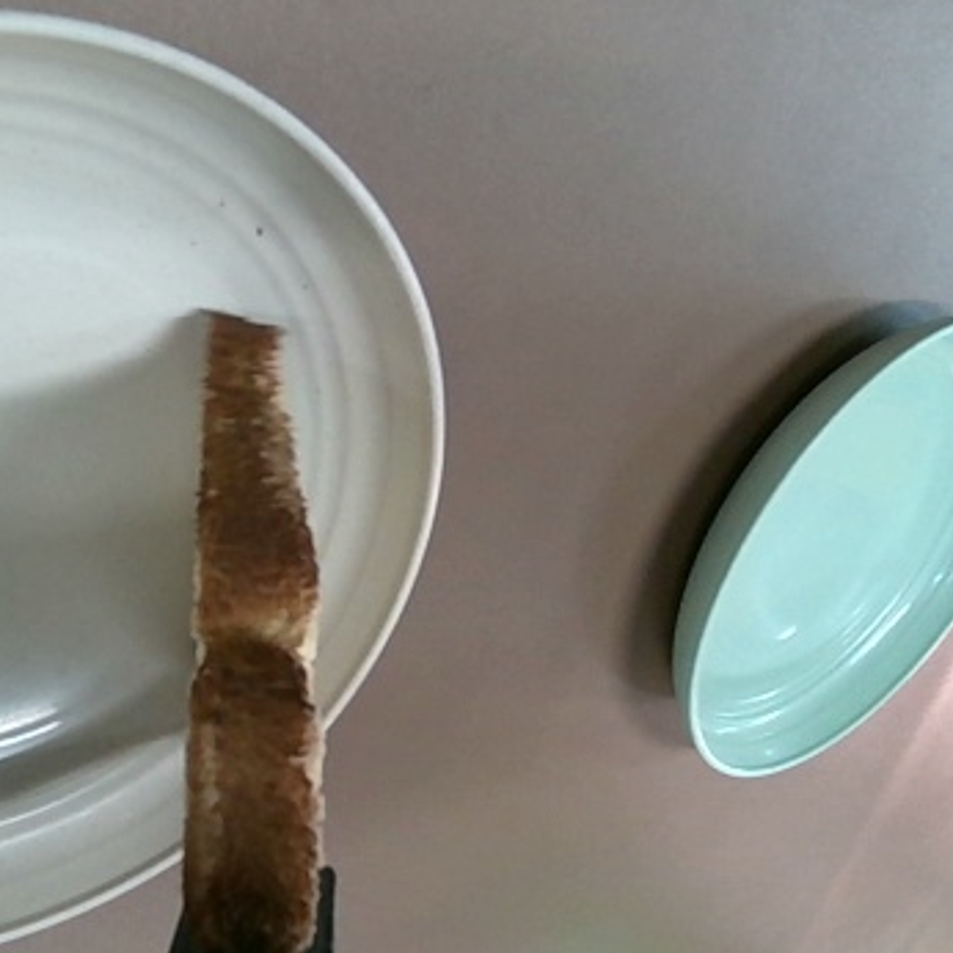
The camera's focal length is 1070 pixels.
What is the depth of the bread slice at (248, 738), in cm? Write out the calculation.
Physical size ≈ 1.5 cm
Opposite edges: (192, 737), (322, 740)
Size in pixels = √((322 - 192)² + (740 - 737)²) = 130 px
Distance = focal length × physical size / size in pixels = 1070 × 1.5 / 130 = 12.3 cm
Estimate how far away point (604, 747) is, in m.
0.416
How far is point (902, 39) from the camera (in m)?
0.311
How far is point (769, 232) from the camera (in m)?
0.320
